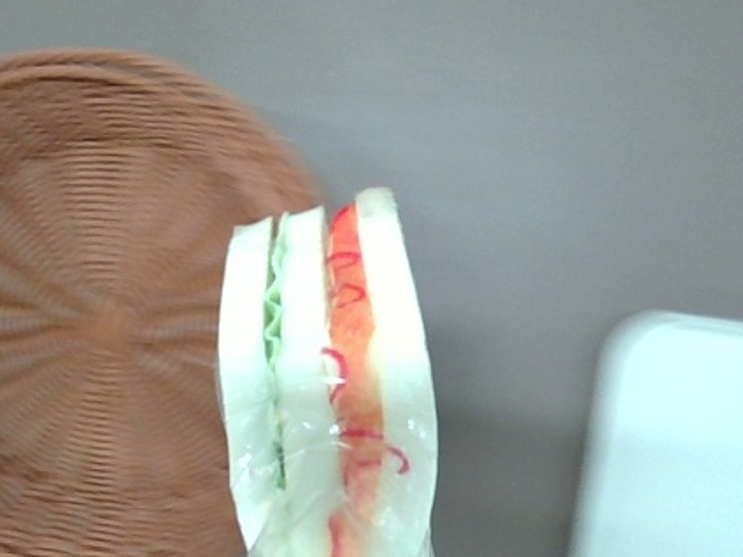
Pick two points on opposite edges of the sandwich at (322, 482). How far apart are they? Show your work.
True span: about 4.2 cm
Endpoints: (232, 491), (436, 471)
Span in the image = sqrt((436 - 232)^2 + (491 - 471)^2) = 205 px
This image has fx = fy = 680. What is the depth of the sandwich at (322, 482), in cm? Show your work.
Distance from the camera = focal length * true span / span in the image = 680 * 4.2 / 205 = 13.9 cm
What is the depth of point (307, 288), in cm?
15.5
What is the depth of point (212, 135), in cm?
36.0
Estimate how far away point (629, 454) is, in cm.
40.3
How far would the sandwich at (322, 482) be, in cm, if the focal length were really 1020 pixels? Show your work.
Distance from the camera = focal length * true span / span in the image = 1020 * 4.2 / 205 = 20.9 cm
